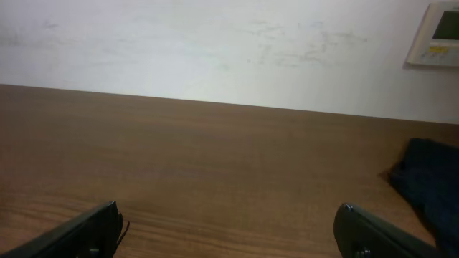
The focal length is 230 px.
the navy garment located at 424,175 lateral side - right
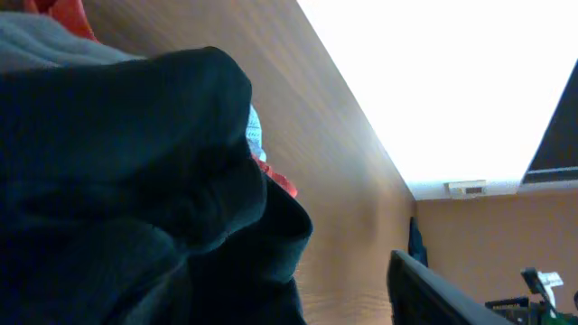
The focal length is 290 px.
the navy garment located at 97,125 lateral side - left
